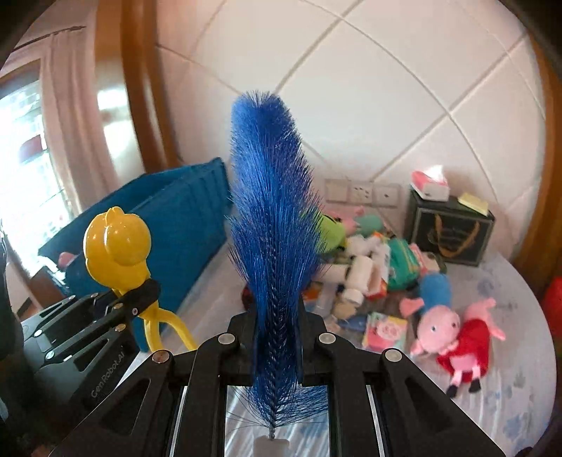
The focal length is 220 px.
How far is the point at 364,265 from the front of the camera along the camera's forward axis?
426 millimetres

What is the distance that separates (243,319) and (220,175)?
619 millimetres

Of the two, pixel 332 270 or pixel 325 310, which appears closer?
pixel 325 310

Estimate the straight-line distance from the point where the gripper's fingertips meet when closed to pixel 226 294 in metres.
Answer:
0.468

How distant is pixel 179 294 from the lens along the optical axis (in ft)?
1.684

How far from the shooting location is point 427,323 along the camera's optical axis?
0.317 metres

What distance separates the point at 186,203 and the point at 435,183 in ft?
2.145

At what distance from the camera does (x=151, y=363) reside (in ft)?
0.185

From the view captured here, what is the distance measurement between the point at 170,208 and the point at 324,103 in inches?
21.01

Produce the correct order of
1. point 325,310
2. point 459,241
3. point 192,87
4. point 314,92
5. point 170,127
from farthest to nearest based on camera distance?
1. point 170,127
2. point 192,87
3. point 314,92
4. point 459,241
5. point 325,310

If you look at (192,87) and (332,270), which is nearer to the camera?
(332,270)

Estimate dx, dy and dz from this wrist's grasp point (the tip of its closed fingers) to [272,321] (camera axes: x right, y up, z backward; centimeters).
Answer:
(-0.4, -0.1, 3.4)

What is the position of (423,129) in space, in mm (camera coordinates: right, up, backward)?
(441, 330, -479)

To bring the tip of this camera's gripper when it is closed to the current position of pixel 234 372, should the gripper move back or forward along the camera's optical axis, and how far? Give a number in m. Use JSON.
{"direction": "back", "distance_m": 0.067}

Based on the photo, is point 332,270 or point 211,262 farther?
point 211,262

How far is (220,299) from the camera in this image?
549 mm

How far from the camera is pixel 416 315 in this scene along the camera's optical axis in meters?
0.402

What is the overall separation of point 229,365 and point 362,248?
0.475 metres

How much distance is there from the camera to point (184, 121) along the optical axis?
75.4 cm

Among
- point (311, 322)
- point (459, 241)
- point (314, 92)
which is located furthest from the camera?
point (314, 92)

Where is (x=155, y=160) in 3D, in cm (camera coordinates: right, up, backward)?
(-51.5, 33.3, -76.4)

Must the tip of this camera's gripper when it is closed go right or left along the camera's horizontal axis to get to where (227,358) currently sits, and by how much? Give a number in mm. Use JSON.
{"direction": "left", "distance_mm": 20}

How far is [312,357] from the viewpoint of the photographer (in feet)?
0.226

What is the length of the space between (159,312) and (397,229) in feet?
2.445

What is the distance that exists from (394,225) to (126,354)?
2.564 feet

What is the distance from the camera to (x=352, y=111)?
54.4 centimetres

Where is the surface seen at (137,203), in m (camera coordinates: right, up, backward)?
(-0.558, 0.141, -0.724)
